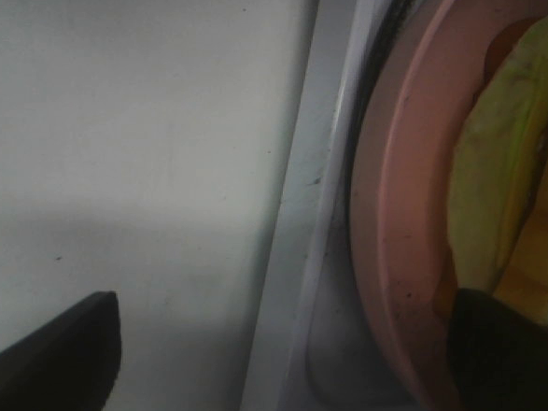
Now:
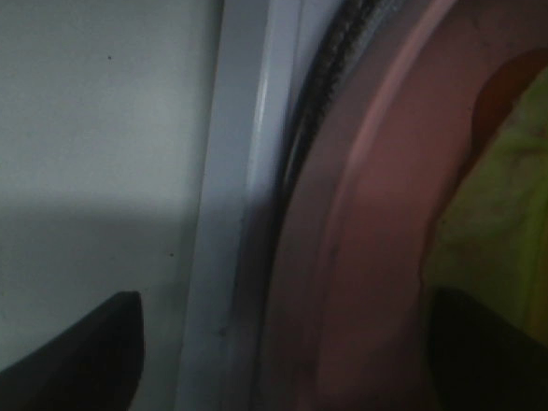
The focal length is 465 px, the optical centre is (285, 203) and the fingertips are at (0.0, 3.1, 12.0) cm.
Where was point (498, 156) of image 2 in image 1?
[503, 78]
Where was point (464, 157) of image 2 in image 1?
[479, 84]
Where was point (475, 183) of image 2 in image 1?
[488, 96]
